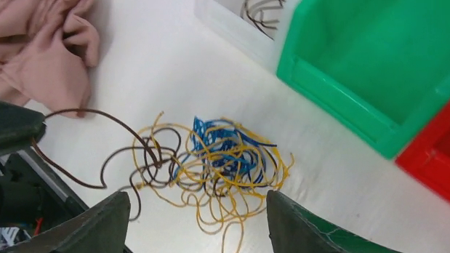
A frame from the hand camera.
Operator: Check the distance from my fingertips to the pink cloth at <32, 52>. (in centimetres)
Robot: The pink cloth at <32, 52> is located 39.9 cm from the end effector's fingertips.
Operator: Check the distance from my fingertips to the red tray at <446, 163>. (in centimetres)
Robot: The red tray at <446, 163> is located 17.1 cm from the end effector's fingertips.
